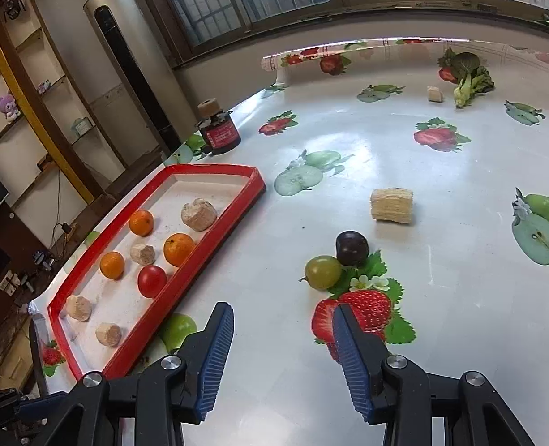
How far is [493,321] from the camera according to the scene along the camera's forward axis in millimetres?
135

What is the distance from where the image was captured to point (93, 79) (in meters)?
1.613

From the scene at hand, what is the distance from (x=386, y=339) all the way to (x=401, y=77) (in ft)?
1.667

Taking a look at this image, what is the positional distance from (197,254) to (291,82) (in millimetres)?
518

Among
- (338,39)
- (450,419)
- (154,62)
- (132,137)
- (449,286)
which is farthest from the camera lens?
(132,137)

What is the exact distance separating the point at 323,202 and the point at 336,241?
0.074 m

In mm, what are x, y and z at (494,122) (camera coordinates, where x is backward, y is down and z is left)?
(-277, -148, -307)

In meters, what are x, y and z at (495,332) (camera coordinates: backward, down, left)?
(-0.129, 0.070, -0.148)

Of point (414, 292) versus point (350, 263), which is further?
point (350, 263)

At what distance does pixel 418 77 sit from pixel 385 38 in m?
0.099

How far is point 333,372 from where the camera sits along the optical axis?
15.8 cm

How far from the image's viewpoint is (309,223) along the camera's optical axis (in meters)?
0.263

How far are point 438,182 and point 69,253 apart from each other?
6.337 feet

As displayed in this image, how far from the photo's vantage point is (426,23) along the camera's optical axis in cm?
82.0

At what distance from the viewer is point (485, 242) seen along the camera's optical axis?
0.177 meters

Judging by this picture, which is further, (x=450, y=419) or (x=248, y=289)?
(x=248, y=289)

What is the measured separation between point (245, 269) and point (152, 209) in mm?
228

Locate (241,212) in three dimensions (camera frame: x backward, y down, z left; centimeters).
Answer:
(-29.5, -1.1, 3.5)

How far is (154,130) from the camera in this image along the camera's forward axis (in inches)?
73.55

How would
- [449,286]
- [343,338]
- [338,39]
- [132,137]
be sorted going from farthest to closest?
[132,137]
[338,39]
[449,286]
[343,338]

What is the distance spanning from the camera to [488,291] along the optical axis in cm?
15.0

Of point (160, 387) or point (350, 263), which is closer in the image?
point (160, 387)

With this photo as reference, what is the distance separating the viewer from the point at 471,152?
25.3 centimetres
